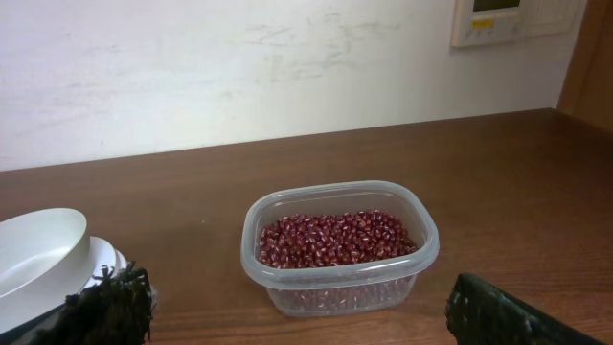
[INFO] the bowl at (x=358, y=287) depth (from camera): 243 millimeters
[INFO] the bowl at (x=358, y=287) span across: 153 millimeters
